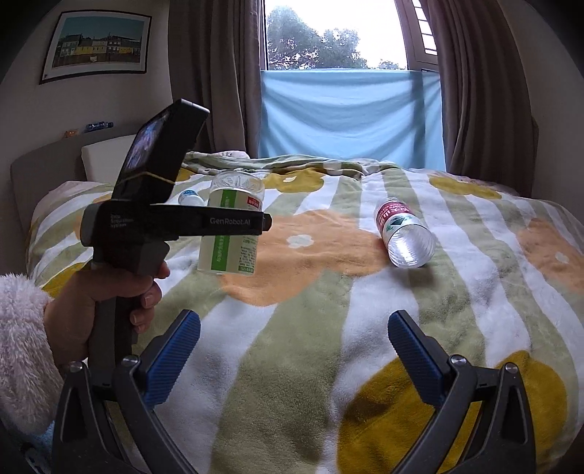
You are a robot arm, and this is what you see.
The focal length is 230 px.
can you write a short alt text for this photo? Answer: a hand holds a black gripping device over a bed with a patterned cover, in a room with a window and dark curtains.
please estimate depth for the cup seen at column 230, row 256
(Unit: inches) Round it. Answer: 8 in
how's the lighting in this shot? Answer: daylight comes in through a bright window at the back, and the bed is clearly visible.
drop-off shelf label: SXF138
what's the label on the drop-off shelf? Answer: SXF138
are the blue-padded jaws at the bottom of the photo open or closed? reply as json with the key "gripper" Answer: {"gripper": "open"}
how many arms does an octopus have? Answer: eight
